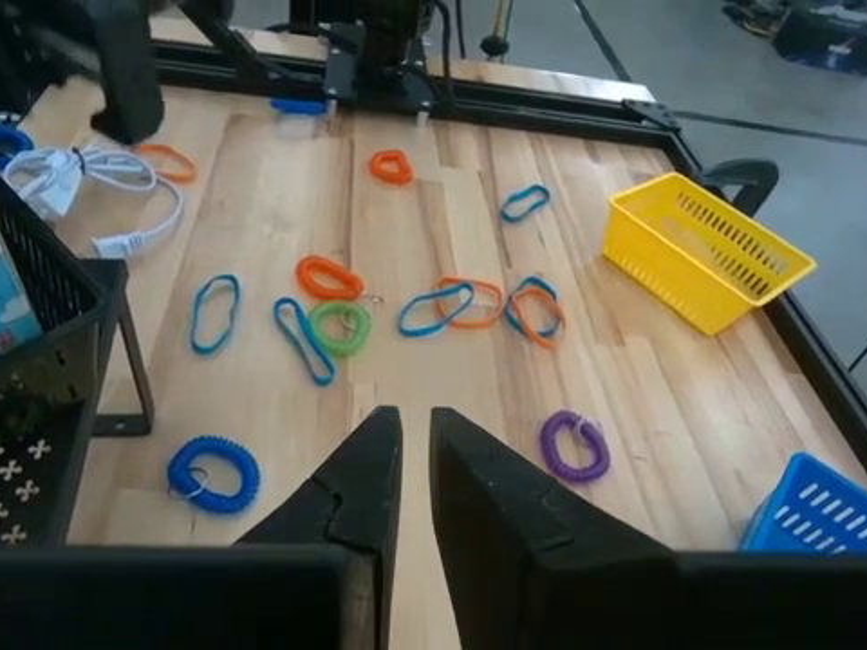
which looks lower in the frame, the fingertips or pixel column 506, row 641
pixel column 506, row 641

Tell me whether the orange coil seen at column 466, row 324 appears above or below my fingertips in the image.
above

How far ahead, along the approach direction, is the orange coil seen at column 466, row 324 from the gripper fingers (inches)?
13.6

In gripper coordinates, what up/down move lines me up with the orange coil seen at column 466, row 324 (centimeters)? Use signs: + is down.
10.5

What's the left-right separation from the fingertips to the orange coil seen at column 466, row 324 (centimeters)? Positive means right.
6.8

